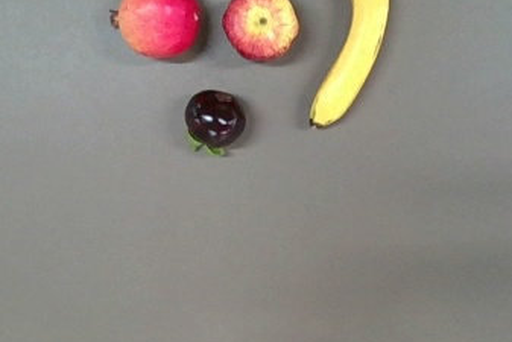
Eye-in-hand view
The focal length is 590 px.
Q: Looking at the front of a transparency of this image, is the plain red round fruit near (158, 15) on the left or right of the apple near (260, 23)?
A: left
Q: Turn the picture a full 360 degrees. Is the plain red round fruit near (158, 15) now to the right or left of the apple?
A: left
